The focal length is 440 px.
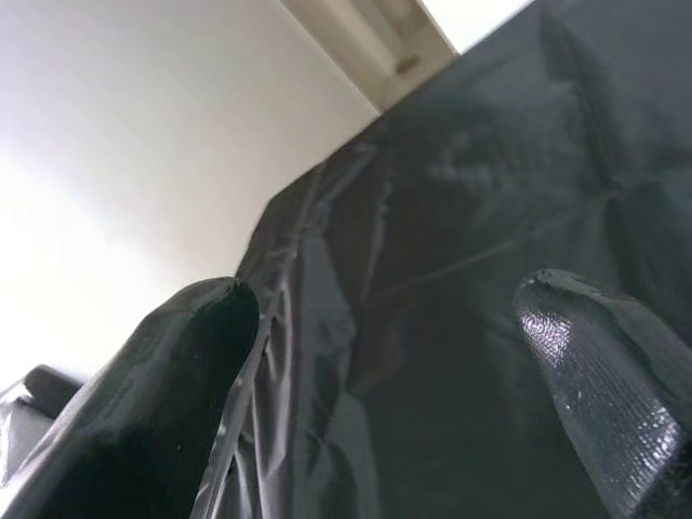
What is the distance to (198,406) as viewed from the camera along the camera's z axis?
6.8cm

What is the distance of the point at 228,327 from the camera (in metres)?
0.08

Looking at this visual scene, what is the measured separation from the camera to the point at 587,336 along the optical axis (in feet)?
0.24

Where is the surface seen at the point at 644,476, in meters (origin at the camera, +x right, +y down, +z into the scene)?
(0.041, 0.030, 0.061)

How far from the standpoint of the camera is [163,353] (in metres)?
0.07

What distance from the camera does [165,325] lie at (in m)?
0.07

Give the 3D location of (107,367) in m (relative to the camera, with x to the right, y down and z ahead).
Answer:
(-0.035, 0.016, 0.063)

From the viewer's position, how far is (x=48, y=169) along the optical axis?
813mm

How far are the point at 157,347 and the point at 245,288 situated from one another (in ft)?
0.10

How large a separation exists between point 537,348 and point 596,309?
0.073 feet

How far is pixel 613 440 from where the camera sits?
0.07 metres

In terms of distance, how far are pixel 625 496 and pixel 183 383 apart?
0.07 metres

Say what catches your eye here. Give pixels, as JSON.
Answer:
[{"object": "white panel", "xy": [129, 140]}]

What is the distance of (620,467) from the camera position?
65 millimetres
